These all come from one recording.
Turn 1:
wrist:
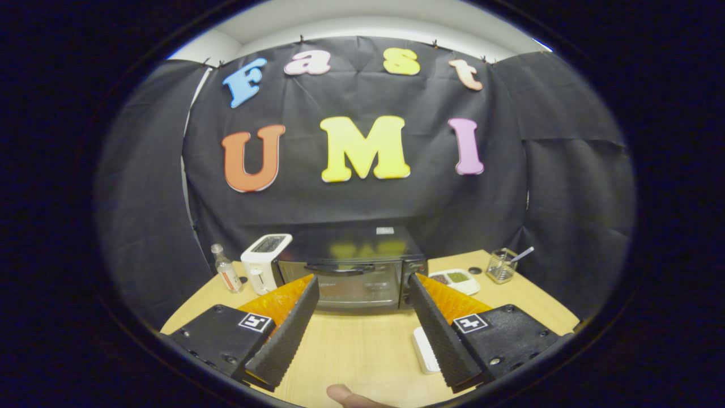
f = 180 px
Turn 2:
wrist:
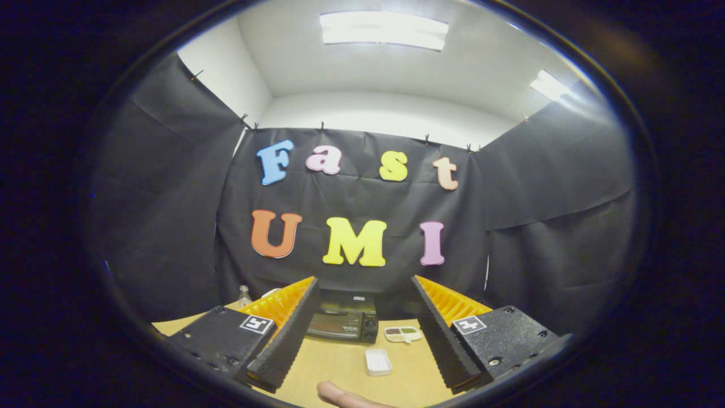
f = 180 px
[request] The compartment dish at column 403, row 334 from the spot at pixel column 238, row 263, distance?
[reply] Around 102.0 centimeters
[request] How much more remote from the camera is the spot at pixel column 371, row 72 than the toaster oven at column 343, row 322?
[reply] Around 113.9 centimeters
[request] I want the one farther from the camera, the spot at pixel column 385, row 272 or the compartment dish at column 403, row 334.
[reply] The spot at pixel column 385, row 272
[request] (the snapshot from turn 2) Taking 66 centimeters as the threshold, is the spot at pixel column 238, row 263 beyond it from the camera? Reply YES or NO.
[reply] YES
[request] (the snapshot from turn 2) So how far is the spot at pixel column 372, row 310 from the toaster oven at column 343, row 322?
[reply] Around 12.6 centimeters
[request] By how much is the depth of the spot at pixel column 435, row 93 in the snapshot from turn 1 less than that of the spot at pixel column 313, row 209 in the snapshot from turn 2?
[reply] 39.9 centimeters
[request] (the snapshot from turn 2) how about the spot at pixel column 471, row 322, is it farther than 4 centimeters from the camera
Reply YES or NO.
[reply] YES
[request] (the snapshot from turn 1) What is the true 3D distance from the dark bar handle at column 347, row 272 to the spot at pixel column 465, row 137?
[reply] Around 78.9 centimeters
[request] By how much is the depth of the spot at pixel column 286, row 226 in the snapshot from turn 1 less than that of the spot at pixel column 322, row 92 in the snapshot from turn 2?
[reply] 128.6 centimeters
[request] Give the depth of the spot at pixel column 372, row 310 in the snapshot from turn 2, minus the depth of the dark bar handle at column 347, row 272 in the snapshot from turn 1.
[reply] 26.7 centimeters
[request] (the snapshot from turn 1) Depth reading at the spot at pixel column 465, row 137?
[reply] Around 68.7 centimeters
